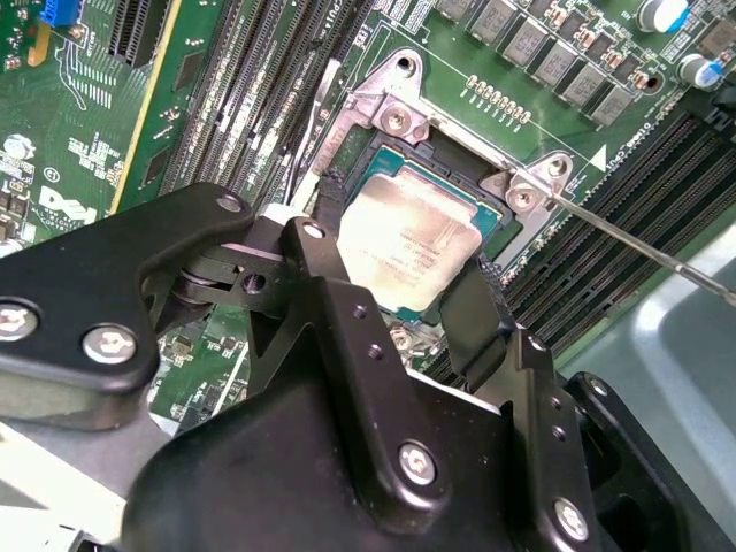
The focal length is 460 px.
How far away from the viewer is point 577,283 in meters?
0.163

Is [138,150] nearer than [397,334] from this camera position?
Yes

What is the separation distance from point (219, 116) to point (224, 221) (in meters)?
0.053

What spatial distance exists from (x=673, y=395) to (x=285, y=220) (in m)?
0.133

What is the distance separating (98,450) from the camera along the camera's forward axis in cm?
5.8

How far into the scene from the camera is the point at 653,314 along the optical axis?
0.165 meters

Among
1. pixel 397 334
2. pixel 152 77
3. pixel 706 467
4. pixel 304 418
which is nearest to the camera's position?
pixel 304 418

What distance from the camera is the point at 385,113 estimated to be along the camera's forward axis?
128 millimetres

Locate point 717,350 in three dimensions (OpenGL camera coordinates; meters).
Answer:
(0.110, -0.024, -0.141)

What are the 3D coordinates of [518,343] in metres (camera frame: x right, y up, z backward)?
(0.038, -0.017, -0.114)

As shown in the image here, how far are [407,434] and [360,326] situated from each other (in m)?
0.022

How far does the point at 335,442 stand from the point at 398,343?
0.366 ft

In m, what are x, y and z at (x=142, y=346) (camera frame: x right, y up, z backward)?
(-0.031, -0.010, -0.062)

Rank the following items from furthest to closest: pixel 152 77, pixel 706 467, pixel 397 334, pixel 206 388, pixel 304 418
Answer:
pixel 206 388 > pixel 397 334 > pixel 706 467 > pixel 152 77 > pixel 304 418

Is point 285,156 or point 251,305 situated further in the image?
point 285,156

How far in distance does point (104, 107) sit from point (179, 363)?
108mm

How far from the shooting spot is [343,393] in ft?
0.232

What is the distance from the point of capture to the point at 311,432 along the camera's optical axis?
0.066 meters

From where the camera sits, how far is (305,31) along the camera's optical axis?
12.1cm

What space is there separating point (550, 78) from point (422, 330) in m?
0.096

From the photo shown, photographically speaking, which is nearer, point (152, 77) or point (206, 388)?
point (152, 77)

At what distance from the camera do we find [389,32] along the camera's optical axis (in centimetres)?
12.2

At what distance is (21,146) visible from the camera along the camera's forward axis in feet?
0.469
